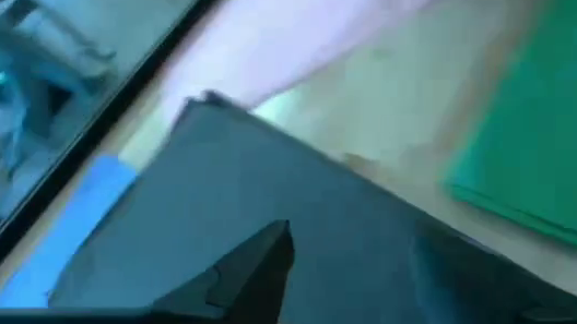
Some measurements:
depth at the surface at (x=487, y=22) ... 26.0 cm
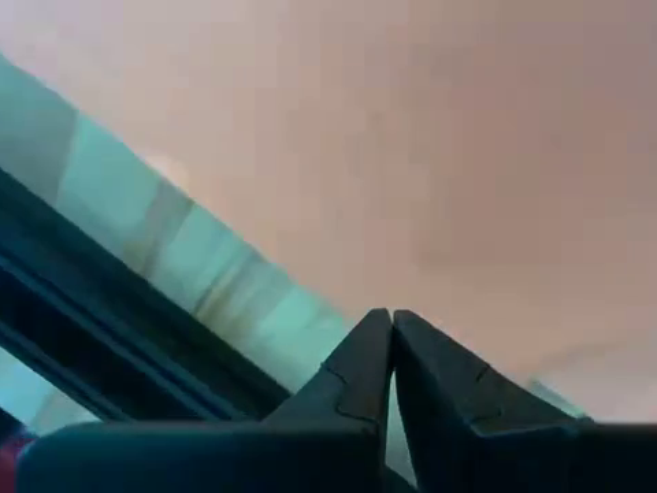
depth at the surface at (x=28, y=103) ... 15.6 cm
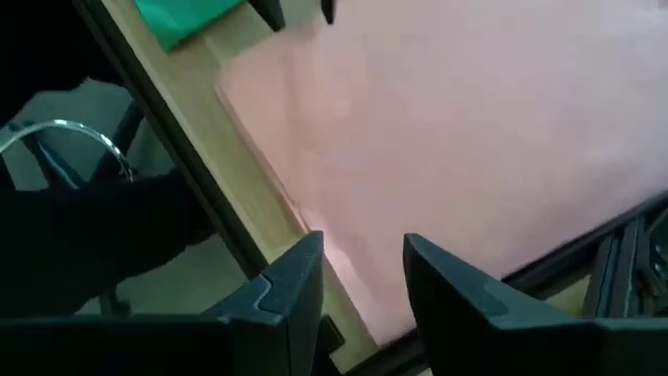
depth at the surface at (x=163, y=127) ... 27.0 cm
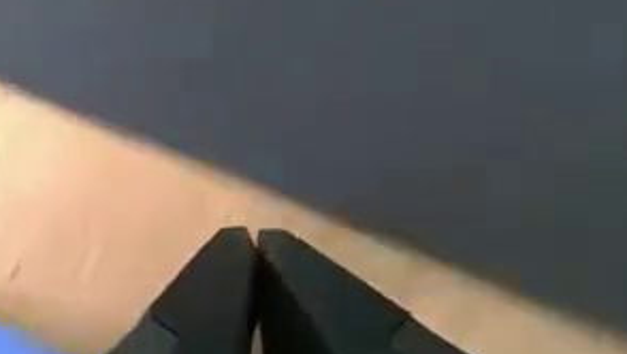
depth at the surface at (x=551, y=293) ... 11.5 cm
